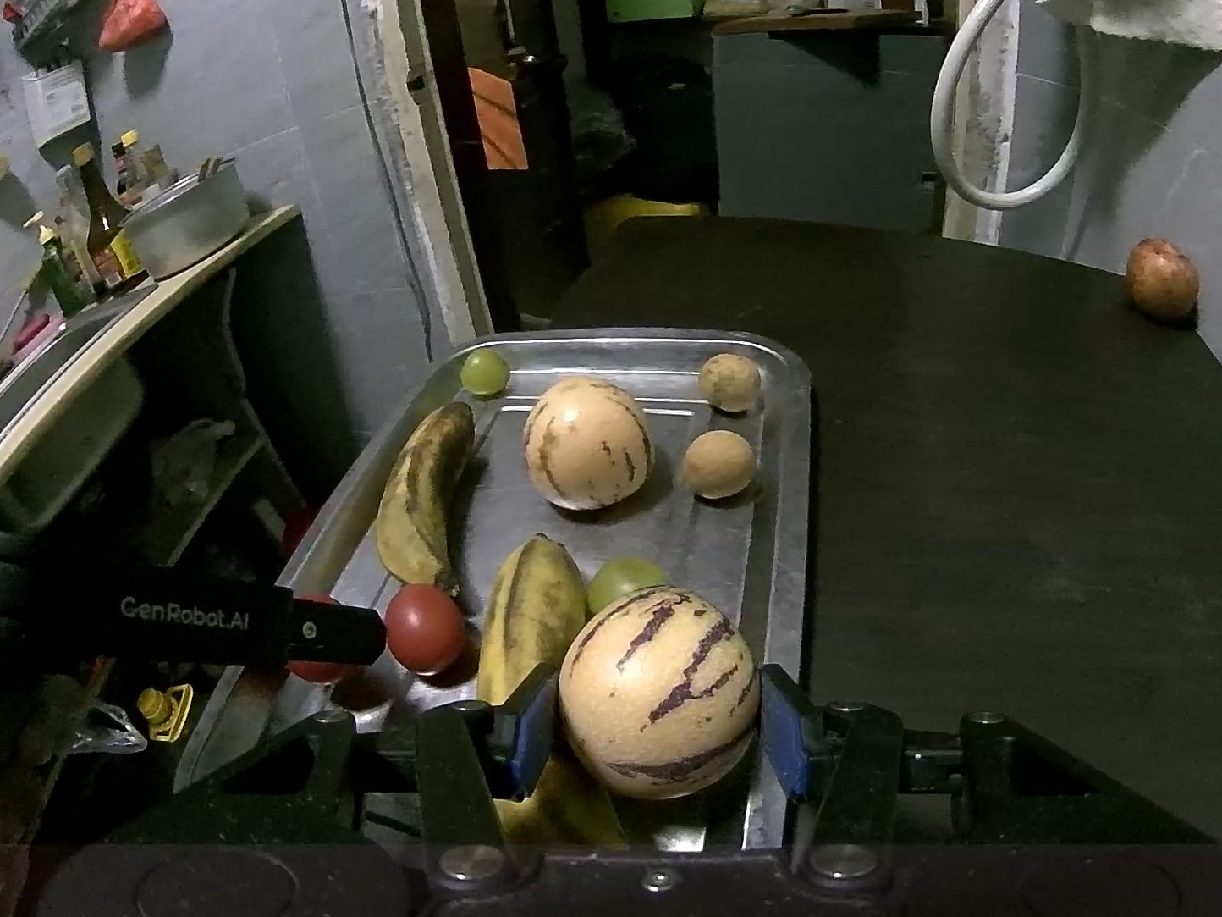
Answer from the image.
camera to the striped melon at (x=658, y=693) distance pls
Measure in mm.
124

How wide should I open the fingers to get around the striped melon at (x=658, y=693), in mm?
44

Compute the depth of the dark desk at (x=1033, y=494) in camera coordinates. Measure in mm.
250

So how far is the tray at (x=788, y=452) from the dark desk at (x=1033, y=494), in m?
0.116

